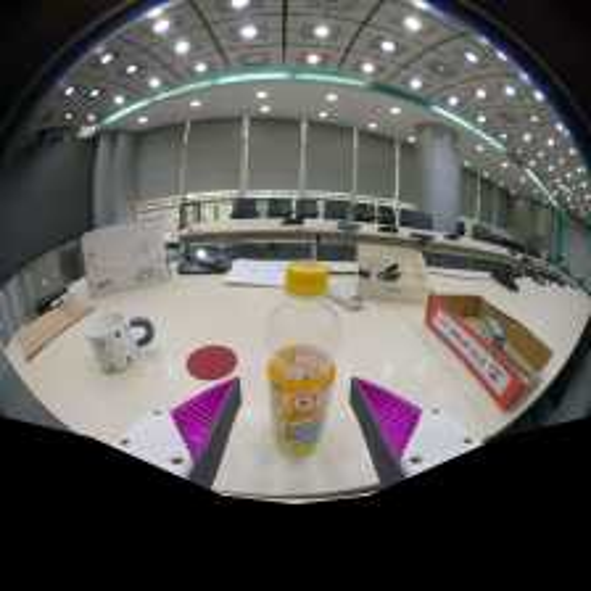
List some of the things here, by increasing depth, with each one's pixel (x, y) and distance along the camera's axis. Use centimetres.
plastic bottle: [302, 333], 16.1 cm
white mug: [109, 336], 27.7 cm
red round coaster: [209, 362], 36.4 cm
beige box: [412, 286], 58.0 cm
white box: [133, 254], 59.7 cm
white paper sheet: [244, 270], 78.1 cm
black chair: [481, 233], 294.6 cm
black chair: [410, 217], 309.9 cm
black chair: [241, 209], 439.8 cm
black chair: [278, 207], 461.5 cm
black chair: [333, 209], 478.2 cm
black chair: [304, 207], 490.5 cm
black chair: [362, 212], 501.4 cm
black chair: [386, 215], 539.4 cm

